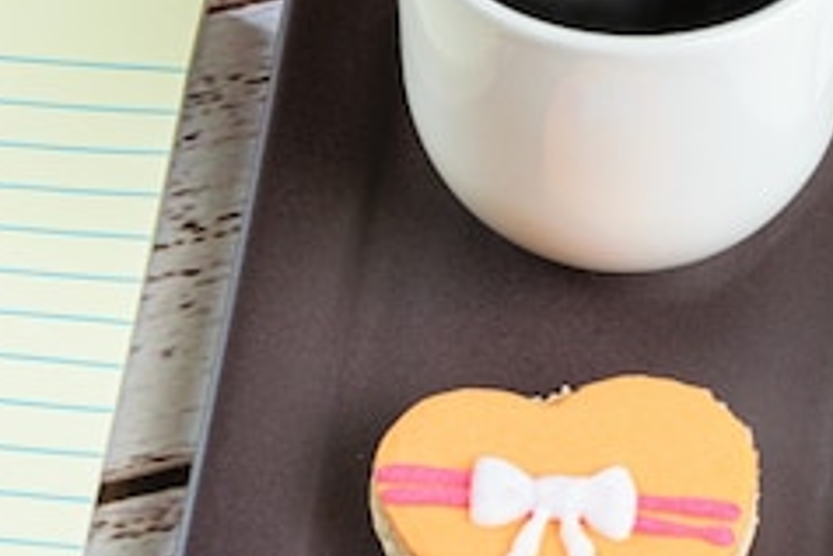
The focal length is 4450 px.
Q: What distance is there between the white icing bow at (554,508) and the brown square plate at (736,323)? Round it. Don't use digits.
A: five centimetres
